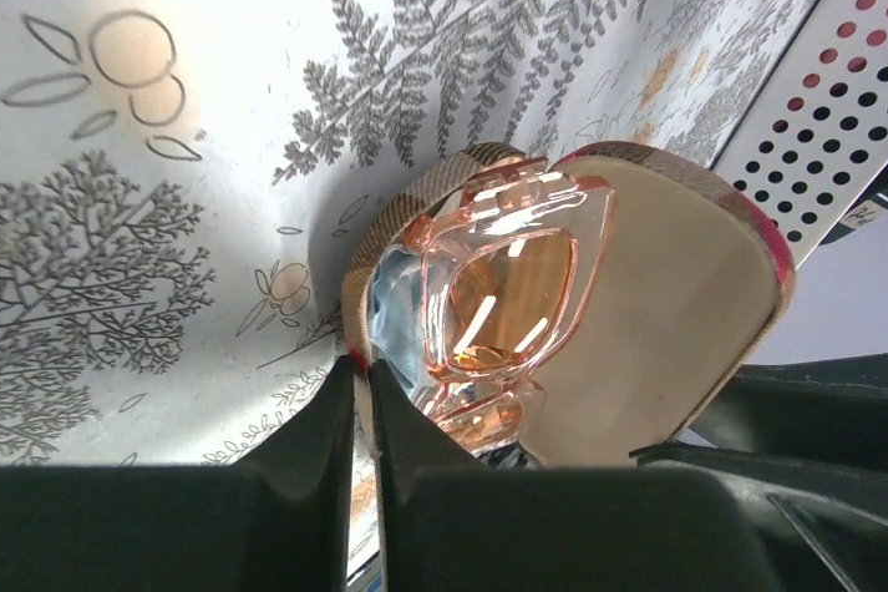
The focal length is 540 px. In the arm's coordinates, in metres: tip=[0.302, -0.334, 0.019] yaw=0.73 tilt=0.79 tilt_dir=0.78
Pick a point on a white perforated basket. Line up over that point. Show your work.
White perforated basket: at (811, 146)
Where the gripper would land: (340, 345)
Gap right in the image ≈ 0.360 m
Gap up in the image ≈ -0.067 m (measured in the arm's xy plane; from this camera angle, the point appears above the landing spot)
Image right, in the arm's axes = (cos(yaw), sin(yaw)) = (cos(0.73), sin(0.73)) = (0.745, 0.667)
Image up, in the arm's axes = (-sin(yaw), cos(yaw)) = (-0.667, 0.745)
Move = gap right × image right + gap up × image up = 0.360 × (0.745, 0.667) + (-0.067) × (-0.667, 0.745) = (0.313, 0.190) m
Target = tip + move = (0.302, -0.334) + (0.313, 0.190) = (0.615, -0.144) m
Length of the move = √(0.313² + 0.190²) = 0.366 m
Lined up before the move (within 0.02 m)? 0.366 ≥ 0.02, so no
